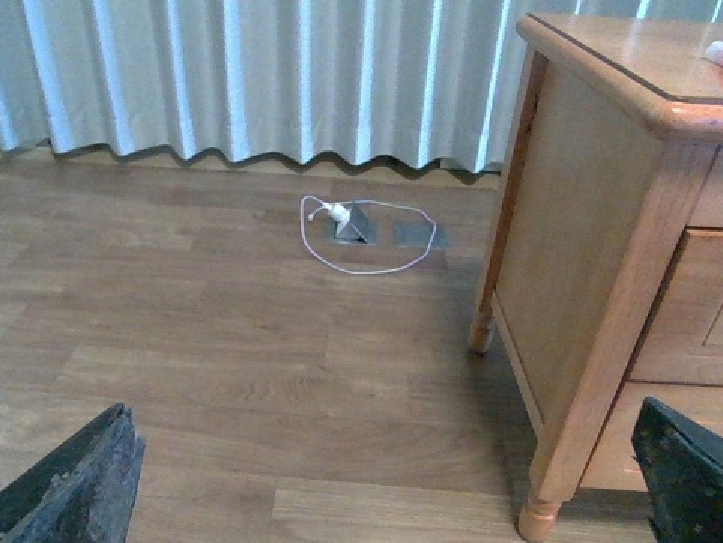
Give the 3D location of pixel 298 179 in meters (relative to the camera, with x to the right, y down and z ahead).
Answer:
(-0.173, -0.247, 1.639)

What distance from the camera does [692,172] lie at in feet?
1.462

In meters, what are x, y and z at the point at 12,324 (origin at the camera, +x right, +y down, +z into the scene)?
(-0.605, 0.090, 0.995)

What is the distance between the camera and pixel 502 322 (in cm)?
88.4

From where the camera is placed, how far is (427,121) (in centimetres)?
162.7

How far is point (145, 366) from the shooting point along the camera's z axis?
3.051 ft

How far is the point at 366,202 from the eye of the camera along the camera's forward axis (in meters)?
1.538

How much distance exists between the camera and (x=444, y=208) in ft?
5.064

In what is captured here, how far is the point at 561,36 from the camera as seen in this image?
0.640m

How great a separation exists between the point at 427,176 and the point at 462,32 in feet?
1.253

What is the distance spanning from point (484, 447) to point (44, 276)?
87.8 centimetres

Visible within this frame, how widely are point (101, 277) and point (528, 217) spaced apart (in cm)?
80.8

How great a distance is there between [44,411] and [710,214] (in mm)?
844

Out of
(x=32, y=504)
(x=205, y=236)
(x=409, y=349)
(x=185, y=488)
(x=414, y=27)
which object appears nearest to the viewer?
(x=32, y=504)

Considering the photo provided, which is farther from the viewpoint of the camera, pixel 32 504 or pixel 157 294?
pixel 157 294

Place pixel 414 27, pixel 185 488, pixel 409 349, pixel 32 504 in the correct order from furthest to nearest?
pixel 414 27 > pixel 409 349 > pixel 185 488 > pixel 32 504

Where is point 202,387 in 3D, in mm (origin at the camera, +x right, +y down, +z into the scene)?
(-245, 178, 899)

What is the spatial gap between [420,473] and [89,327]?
24.16 inches

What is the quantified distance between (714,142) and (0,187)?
1573 millimetres

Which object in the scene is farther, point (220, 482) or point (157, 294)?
point (157, 294)

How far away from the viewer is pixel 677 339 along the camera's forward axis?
528 mm

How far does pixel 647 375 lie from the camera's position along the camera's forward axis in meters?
0.548

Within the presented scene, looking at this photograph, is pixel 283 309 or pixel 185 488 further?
pixel 283 309
